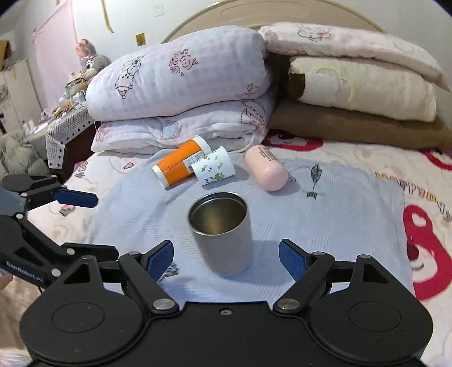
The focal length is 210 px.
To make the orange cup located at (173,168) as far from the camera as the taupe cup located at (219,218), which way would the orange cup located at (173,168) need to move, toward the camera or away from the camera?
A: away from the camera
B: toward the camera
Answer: B
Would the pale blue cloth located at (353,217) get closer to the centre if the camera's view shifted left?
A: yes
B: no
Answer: B
